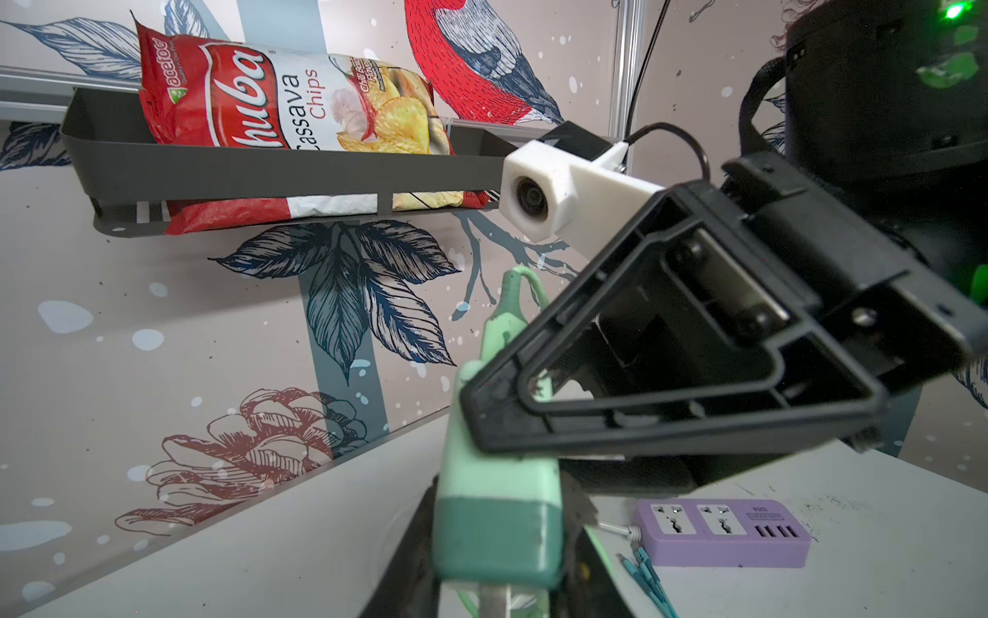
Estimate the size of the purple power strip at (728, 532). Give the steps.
Real size ~ 16.3 cm
Opposite edges: (641, 531), (809, 534)
Size in the image = sqrt((809 - 641)**2 + (534 - 531)**2) = 168 px
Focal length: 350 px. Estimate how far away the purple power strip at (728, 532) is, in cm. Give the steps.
Depth = focal length * real size / size in the image = 350 * 16.3 / 168 = 34.0 cm
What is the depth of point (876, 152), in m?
0.116
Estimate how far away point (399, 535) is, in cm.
38.2
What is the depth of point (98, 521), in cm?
36.8
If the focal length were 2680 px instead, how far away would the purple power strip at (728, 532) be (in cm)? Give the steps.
Depth = focal length * real size / size in the image = 2680 * 16.3 / 168 = 260.0 cm
